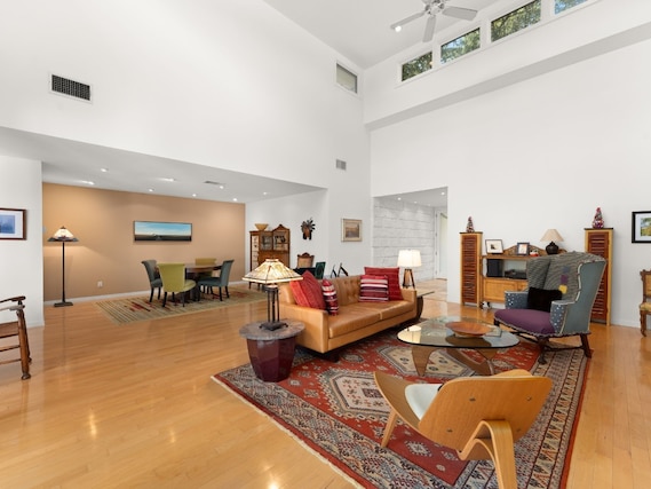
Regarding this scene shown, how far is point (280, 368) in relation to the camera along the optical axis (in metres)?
2.81

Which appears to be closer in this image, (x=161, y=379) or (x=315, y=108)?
(x=161, y=379)

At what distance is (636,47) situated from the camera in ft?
15.2

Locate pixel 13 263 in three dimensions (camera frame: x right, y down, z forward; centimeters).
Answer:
(-460, 28, 458)

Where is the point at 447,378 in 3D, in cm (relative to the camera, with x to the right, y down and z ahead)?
(116, 127, 289)

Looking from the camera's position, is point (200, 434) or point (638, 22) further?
point (638, 22)

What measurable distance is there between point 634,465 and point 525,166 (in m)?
5.16

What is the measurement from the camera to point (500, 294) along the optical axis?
18.7 feet

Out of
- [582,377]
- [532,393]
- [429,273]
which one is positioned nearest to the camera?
[532,393]

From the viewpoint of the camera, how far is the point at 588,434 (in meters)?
2.01

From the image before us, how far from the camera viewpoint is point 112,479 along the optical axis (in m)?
1.68

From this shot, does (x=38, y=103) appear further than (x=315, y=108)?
No

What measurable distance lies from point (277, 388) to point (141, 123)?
4.17 meters

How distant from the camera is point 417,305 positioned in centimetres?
460

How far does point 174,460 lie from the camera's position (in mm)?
1821

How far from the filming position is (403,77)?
23.9ft

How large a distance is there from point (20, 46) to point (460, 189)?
7.14 metres

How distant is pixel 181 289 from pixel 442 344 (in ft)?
16.7

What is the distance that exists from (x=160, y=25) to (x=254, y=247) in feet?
19.4

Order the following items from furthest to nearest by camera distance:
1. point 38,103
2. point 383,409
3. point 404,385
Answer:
point 38,103
point 383,409
point 404,385

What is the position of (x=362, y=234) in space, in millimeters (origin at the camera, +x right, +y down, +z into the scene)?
(956, -275, 7925)

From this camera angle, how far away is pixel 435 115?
6.91 metres

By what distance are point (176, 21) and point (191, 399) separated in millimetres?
5451
